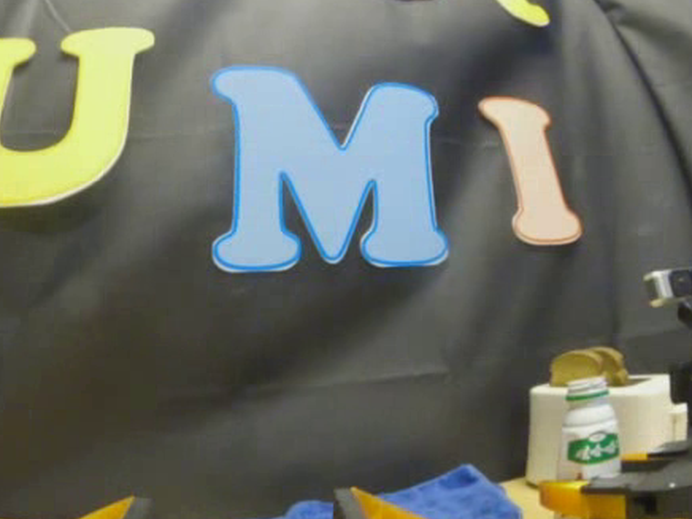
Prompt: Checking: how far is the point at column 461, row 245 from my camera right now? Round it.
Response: 0.76 m

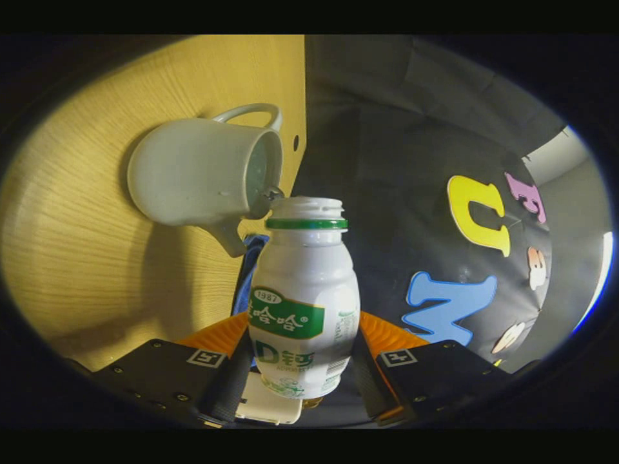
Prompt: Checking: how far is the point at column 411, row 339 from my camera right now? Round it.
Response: 0.08 m

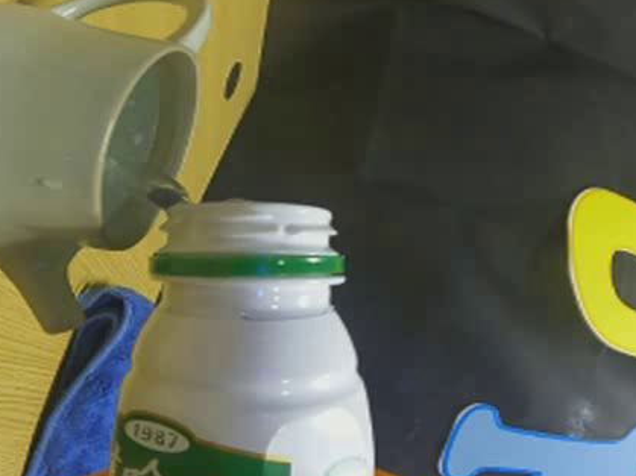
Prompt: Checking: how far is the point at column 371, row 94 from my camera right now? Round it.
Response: 0.58 m

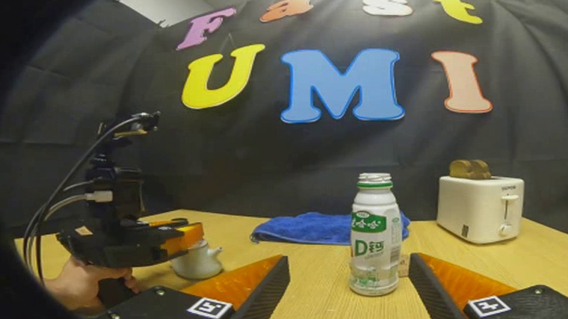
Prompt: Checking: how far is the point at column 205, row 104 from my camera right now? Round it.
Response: 0.76 m

